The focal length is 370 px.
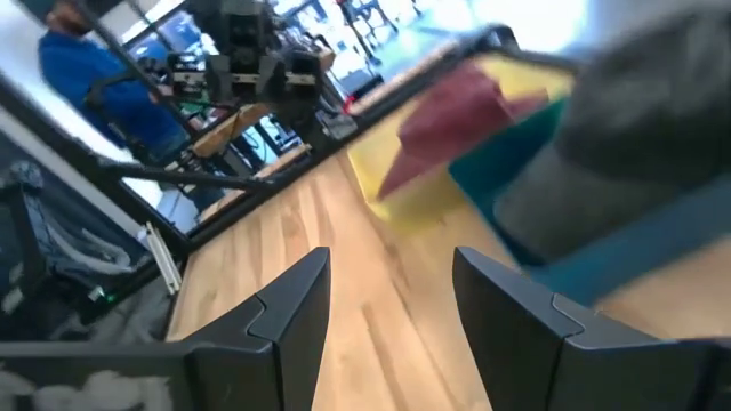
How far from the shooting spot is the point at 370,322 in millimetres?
385

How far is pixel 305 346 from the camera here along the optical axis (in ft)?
0.250

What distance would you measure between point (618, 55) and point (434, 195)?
217 millimetres

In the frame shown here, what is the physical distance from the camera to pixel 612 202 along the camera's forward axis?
0.280 metres

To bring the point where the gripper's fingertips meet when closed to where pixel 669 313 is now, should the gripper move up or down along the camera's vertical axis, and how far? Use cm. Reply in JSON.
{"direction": "down", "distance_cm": 5.4}

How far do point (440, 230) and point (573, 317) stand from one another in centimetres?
37.0

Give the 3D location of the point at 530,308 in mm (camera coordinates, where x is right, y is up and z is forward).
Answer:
(31, -19, 68)

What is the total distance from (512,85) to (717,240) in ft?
1.278

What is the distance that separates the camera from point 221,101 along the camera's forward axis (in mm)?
454

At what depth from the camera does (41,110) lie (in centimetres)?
61.1

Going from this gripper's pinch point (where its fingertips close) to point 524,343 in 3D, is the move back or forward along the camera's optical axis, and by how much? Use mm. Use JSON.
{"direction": "back", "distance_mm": 41}

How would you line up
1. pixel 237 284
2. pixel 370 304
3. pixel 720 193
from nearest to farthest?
pixel 720 193
pixel 370 304
pixel 237 284

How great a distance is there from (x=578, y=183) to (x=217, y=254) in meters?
0.630

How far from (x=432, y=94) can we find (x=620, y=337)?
1.469 feet

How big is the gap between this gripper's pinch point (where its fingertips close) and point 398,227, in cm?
36.3

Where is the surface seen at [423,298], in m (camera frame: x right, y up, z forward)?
(0.059, -0.092, 0.371)

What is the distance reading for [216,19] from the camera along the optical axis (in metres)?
0.467

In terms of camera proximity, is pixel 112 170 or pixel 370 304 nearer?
pixel 370 304

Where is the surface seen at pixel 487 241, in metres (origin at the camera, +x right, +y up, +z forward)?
(0.126, -0.036, 0.381)

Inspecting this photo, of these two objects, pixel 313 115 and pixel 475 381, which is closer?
pixel 475 381

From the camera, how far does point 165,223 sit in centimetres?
75.0

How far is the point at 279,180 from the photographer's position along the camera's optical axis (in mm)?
772

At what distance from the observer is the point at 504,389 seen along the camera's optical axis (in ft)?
0.254

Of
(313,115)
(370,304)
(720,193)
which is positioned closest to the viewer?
(720,193)

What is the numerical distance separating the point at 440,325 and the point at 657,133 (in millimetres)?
226

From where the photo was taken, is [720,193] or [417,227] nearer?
[720,193]

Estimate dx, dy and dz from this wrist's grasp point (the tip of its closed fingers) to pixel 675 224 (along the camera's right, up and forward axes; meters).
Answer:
(0.200, 0.007, 0.139)
